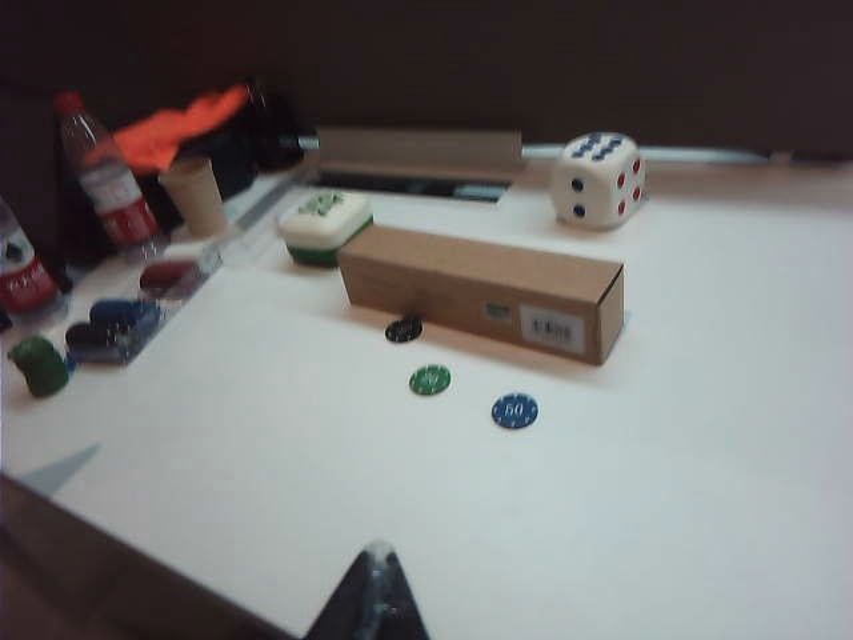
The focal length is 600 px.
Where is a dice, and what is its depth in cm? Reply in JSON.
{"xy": [600, 172], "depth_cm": 65.7}
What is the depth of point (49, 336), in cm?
74.9
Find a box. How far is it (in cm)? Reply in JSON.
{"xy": [555, 303], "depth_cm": 51.7}
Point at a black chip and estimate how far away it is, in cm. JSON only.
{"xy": [404, 330], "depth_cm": 62.3}
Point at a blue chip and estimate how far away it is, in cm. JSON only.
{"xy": [516, 410], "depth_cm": 50.7}
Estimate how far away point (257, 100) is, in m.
1.026
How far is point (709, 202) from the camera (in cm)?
70.6
